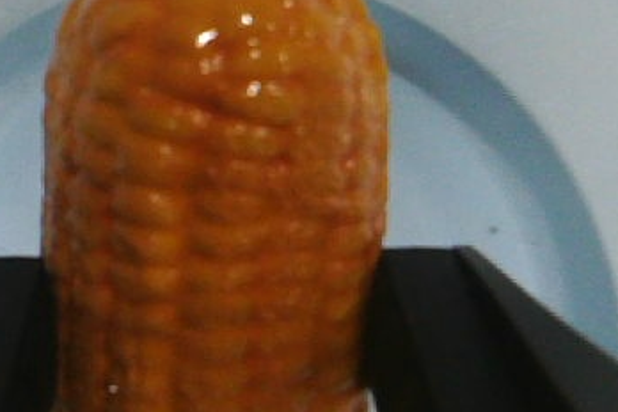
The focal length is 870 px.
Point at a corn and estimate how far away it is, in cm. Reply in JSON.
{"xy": [213, 208], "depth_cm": 10.0}
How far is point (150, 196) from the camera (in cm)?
10.0
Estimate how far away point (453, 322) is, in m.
0.099
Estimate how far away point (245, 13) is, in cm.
10.1
